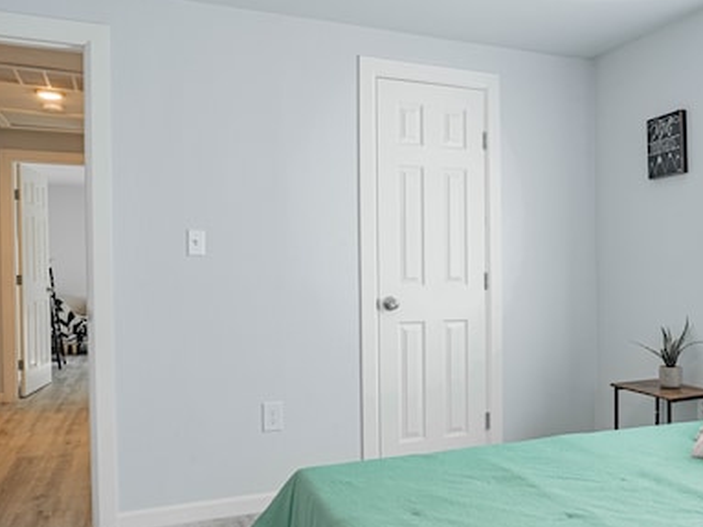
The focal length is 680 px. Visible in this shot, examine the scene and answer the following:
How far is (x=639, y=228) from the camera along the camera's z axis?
3.64 meters

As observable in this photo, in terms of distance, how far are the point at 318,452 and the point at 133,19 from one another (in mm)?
2179

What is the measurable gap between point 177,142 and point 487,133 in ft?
5.41

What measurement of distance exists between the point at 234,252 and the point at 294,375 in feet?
2.18

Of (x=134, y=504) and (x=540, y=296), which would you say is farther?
(x=540, y=296)

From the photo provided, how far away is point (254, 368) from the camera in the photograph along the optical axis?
3317mm

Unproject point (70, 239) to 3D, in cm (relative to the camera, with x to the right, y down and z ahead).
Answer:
(-431, -36, 1111)

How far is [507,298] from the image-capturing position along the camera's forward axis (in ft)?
12.6

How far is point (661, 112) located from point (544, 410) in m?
1.77

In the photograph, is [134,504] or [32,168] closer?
[134,504]

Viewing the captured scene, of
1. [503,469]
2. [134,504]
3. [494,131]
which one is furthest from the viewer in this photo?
[494,131]

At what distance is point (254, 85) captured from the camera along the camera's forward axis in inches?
132

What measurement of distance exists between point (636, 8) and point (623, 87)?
24.8 inches

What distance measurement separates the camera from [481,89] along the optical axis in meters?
3.78

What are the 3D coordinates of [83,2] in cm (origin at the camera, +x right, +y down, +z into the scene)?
(-113, -111, 310)

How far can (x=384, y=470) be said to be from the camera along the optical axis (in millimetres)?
2086

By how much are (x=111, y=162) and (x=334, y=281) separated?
115 centimetres

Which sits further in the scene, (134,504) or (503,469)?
(134,504)

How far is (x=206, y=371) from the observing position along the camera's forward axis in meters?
3.24

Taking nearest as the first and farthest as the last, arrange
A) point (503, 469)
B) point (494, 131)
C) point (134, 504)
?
point (503, 469) → point (134, 504) → point (494, 131)

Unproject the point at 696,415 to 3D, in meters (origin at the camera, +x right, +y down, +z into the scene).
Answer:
(1.71, 0.76, 3.22)

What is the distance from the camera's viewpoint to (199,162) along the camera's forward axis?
3.25 metres

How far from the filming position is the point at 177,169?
3.21 m
